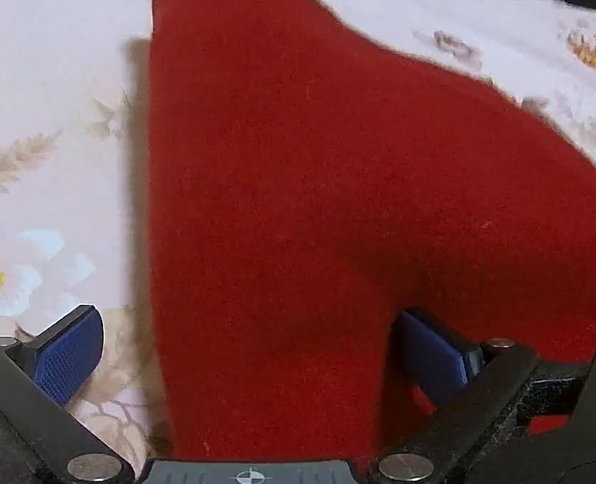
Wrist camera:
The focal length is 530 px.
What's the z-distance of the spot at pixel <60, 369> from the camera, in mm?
114

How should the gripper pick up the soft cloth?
Pinch a fold or edge of it gently between the fingers and lift slowly so it doesn't slip or snag.

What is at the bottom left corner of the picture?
A gripper finger with a blue pad

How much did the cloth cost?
Can't tell from the photo.

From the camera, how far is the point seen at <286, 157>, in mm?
163

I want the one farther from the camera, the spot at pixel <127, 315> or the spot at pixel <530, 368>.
spot at pixel <127, 315>

